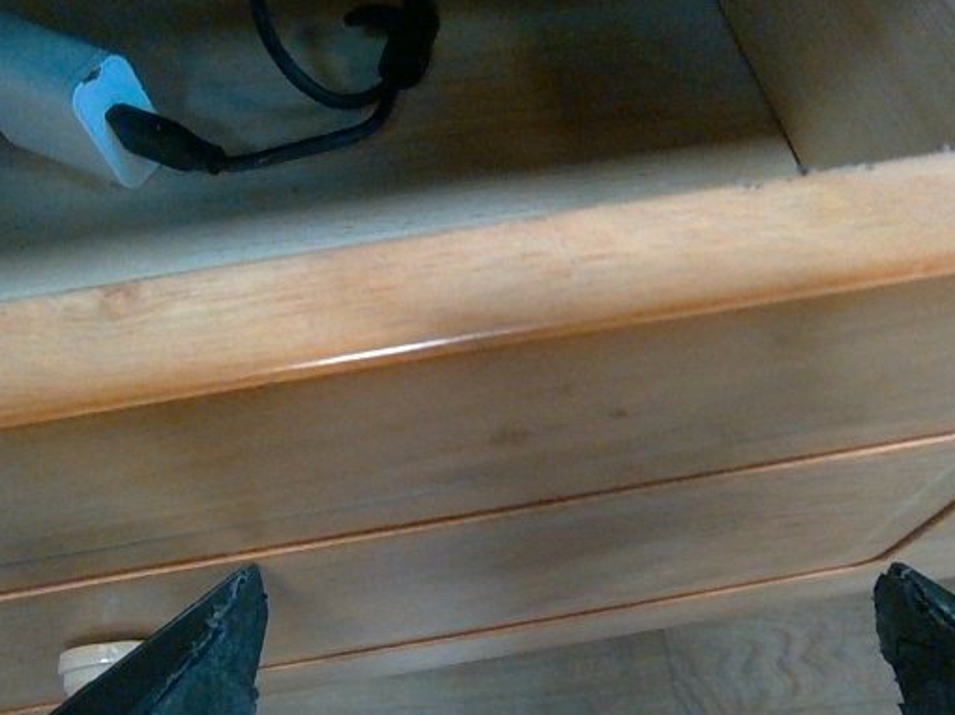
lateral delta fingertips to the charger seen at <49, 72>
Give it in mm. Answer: 132 mm to the left.
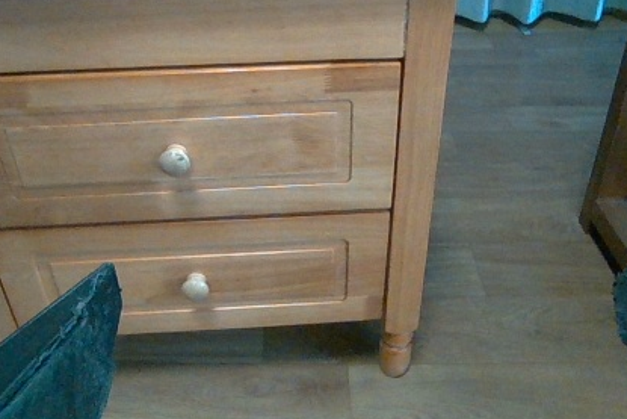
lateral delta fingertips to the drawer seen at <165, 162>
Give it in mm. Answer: 125 mm to the left.
